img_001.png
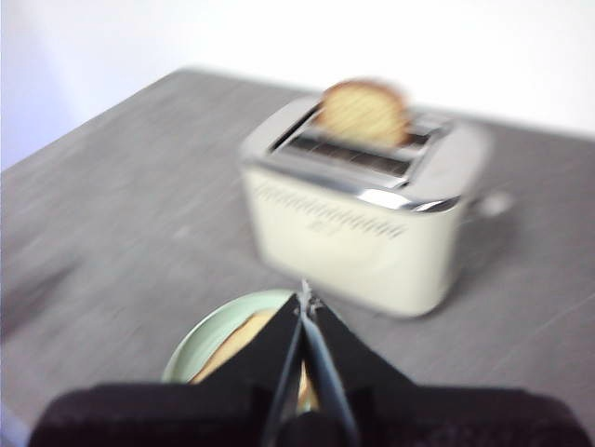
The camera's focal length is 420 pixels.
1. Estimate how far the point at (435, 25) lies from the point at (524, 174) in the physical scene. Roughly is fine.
12 in.
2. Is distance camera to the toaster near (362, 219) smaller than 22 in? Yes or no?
Yes.
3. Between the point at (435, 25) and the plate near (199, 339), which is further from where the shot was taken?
The point at (435, 25).
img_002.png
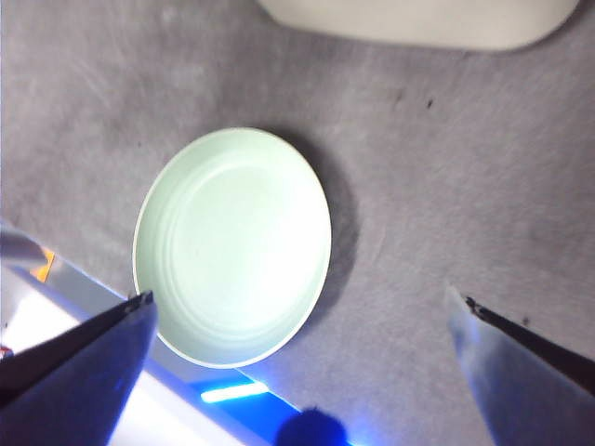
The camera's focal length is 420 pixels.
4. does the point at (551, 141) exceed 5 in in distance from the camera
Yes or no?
Yes.
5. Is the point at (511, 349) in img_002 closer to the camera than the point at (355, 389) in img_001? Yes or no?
No.
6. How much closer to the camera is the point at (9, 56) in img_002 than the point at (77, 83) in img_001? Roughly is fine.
29 in.
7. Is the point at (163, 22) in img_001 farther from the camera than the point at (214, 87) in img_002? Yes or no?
Yes.
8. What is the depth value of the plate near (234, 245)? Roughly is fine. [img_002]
14 in.
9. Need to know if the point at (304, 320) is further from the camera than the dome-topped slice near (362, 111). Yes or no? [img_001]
No.
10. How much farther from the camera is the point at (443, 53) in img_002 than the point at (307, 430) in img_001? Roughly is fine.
9 in.
